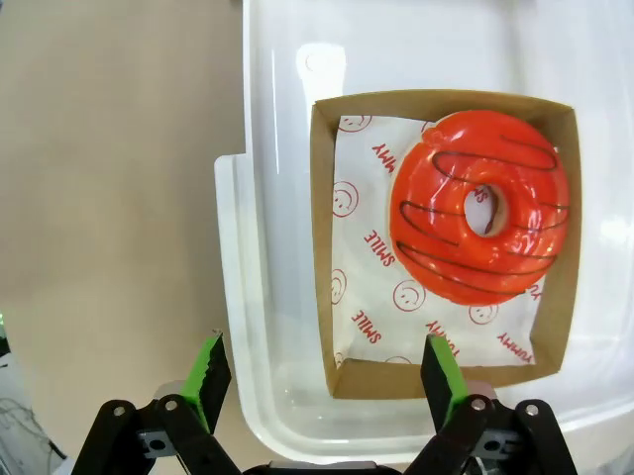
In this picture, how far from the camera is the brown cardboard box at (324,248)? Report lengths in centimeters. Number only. 18.0
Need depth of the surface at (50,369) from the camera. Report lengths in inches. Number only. 9.3
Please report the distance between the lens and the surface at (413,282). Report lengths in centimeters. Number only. 18.8
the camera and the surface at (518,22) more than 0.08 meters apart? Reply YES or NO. YES
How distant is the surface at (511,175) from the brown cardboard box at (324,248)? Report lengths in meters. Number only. 0.097
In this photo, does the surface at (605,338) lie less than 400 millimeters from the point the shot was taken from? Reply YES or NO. YES
